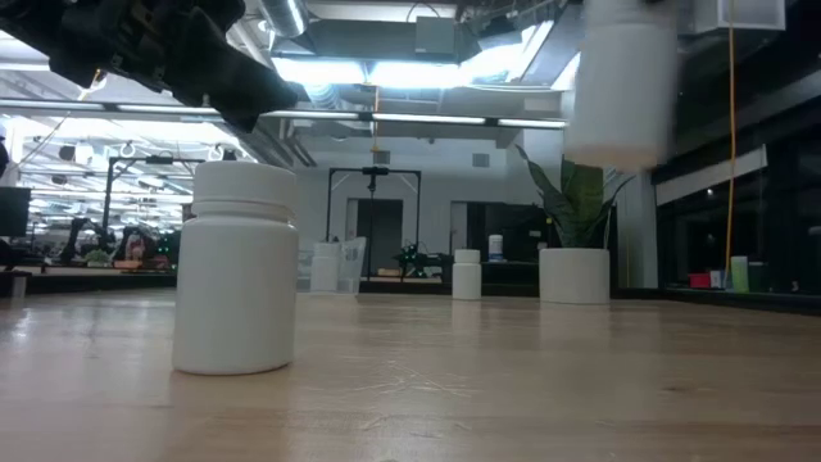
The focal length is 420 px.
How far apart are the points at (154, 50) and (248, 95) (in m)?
0.076
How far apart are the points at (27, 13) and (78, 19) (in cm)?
5.1
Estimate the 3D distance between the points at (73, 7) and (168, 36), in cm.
12.4
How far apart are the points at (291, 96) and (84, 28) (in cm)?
17.8
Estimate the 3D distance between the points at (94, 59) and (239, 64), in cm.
14.6
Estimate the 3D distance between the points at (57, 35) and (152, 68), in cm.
9.6
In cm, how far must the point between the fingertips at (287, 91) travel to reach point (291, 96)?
1.5
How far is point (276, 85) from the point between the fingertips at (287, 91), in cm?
1.9
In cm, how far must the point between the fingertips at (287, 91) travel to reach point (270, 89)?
1.9
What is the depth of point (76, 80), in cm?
38.3
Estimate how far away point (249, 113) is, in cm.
38.6
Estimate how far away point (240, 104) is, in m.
0.379
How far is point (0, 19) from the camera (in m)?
0.353
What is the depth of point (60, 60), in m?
0.364
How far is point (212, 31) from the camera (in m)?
0.324
